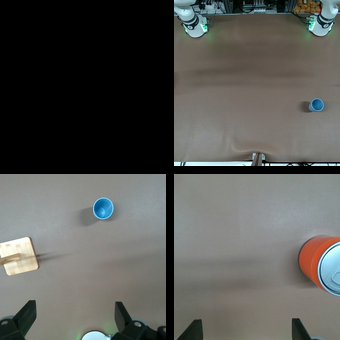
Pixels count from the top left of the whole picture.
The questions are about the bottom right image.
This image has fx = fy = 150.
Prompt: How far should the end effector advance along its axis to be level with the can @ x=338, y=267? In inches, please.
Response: 10.5 inches

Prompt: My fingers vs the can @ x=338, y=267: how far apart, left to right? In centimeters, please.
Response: right by 24.4 centimeters

